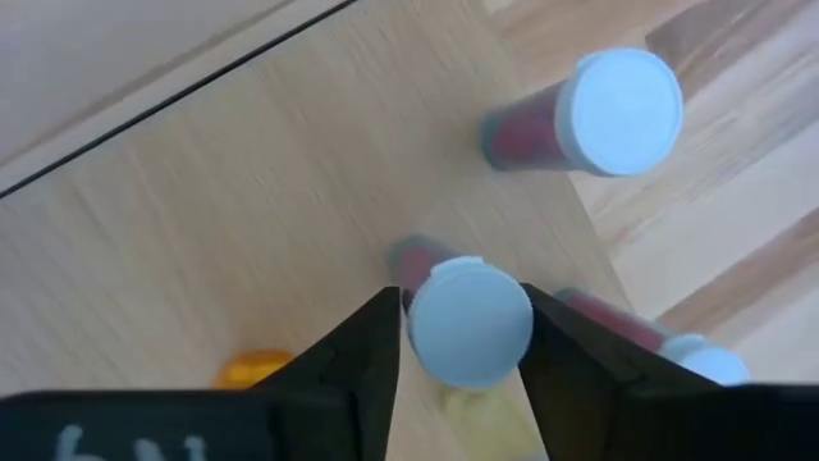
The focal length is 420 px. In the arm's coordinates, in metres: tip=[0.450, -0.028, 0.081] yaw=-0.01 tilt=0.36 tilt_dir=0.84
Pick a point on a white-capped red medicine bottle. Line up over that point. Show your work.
White-capped red medicine bottle: at (467, 318)
Spot straight below the gripper: (454, 302)
Gap right in the picture ≈ -0.006 m, ignoring height (the point only appears right of the landing spot because of the viewpoint)
Gap up in the picture ≈ 0.005 m, ignoring height (the point only appears below the landing spot because of the viewpoint)
Picture right, in the arm's axes = (cos(yaw), sin(yaw)) = (cos(-0.01), sin(-0.01)) = (1.000, -0.010)
Picture up, in the arm's axes = (-sin(yaw), cos(yaw)) = (0.010, 1.000)
Move = gap right * picture right + gap up * picture up = -0.006 * (1.000, -0.010) + 0.005 * (0.010, 1.000) = (-0.006, 0.005) m
Target = tip + move = (0.450, -0.028) + (-0.006, 0.005) = (0.444, -0.023) m
Length of the move = sqrt((-0.006)^2 + 0.005^2) = 0.008 m
Lined up to begin with (within 0.02 m)? 0.008 < 0.02, so yes
